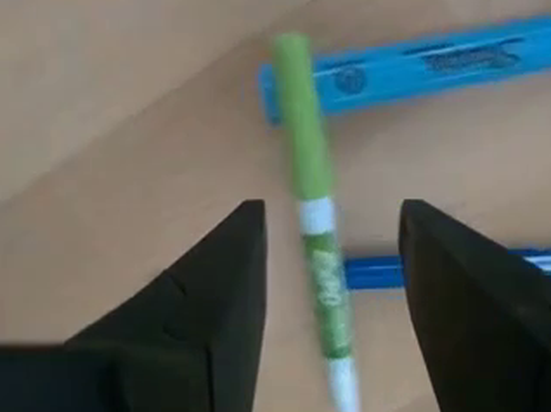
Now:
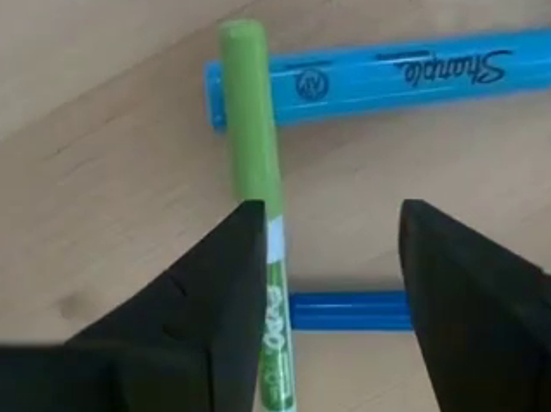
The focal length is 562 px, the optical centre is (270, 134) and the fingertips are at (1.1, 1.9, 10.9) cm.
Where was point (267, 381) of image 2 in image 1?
[328, 331]
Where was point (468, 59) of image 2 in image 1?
[485, 48]
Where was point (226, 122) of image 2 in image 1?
[279, 118]
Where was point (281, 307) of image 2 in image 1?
[336, 271]
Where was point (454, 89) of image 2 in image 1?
[476, 74]
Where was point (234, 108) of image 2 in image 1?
[285, 108]
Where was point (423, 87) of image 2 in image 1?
[448, 75]
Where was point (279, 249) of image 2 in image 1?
[328, 222]
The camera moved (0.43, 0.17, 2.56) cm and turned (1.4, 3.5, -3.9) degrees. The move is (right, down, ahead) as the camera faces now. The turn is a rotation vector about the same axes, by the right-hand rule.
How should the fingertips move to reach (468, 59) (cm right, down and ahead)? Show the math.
In image 1: (485, 48)
Lens distortion: small
With the camera's turn undone = (485, 48) rotated by (-1.4, -3.5, 3.9) degrees = (451, 77)
Shift in y = 77 − 59 = 18 px
Pixels from centre = 77 − 134 = -57 px
Depth = (focal length × move down − pixels from centre × move ahead) ÷ shift = (562 × 0.17 − (-57) × 2.56) ÷ 18 = (95.54 − (-145.92)) ÷ 18 = 241.46 ÷ 18 = 13.4 cm
Right of the camera = (x − centre x) × depth ÷ focal length = (468 − 270) × 13.4 ÷ 562 = 4.7 cm
Down from the camera = (y − centre y) × depth ÷ focal length = (59 − 134) × 13.4 ÷ 562 = -1.8 cm
Offset = (right, down, depth) − fingertips = (4.7, -1.8, 13.4) − (1.1, 1.9, 10.9) = (3.6, -3.7, 2.5) cm
Between the fingers? no
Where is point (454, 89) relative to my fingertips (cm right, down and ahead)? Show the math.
In image 1: (476, 74)
Lens distortion: small
With the camera's turn undone = (476, 74) rotated by (-1.4, -3.5, 3.9) degrees = (441, 102)
Shift in x = 441 − 454 = -13 px
Pixels from centre = 441 − 270 = 171 px
Depth = (focal length × move right − pixels from centre × move ahead) ÷ shift = (562 × 0.43 − 171 × 2.56) ÷ (-13) = (241.66 − 437.76) ÷ (-13) = -196.1 ÷ (-13) = 15.1 cm
Right of the camera = (x − centre x) × depth ÷ focal length = (454 − 270) × 15.1 ÷ 562 = 4.9 cm
Down from the camera = (y − centre y) × depth ÷ focal length = (89 − 134) × 15.1 ÷ 562 = -1.2 cm
Offset = (right, down, depth) − fingertips = (4.9, -1.2, 15.1) − (1.1, 1.9, 10.9) = (3.8, -3.1, 4.2) cm
Between the fingers? no
